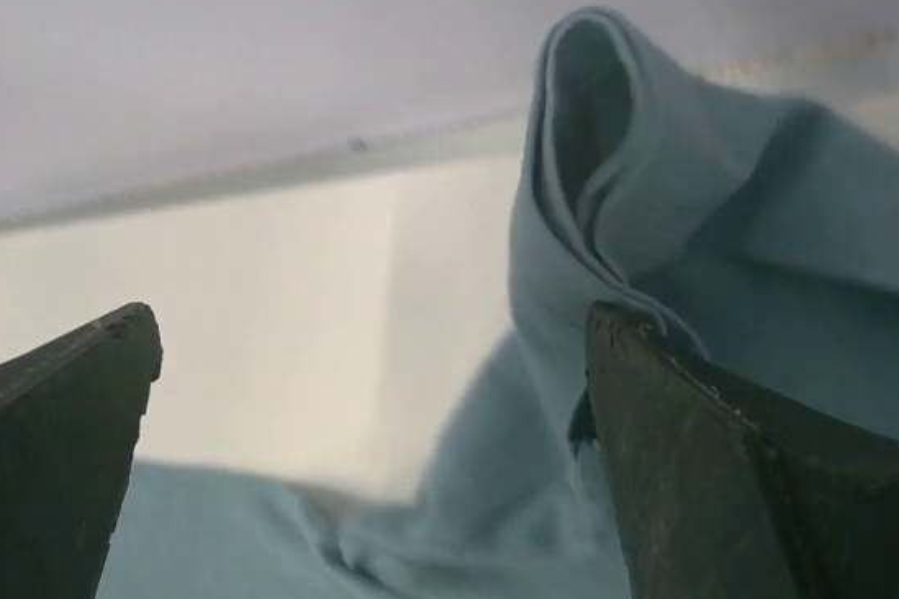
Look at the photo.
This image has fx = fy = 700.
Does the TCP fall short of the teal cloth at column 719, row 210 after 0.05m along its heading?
no

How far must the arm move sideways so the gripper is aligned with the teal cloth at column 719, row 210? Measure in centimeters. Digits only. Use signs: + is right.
8.4

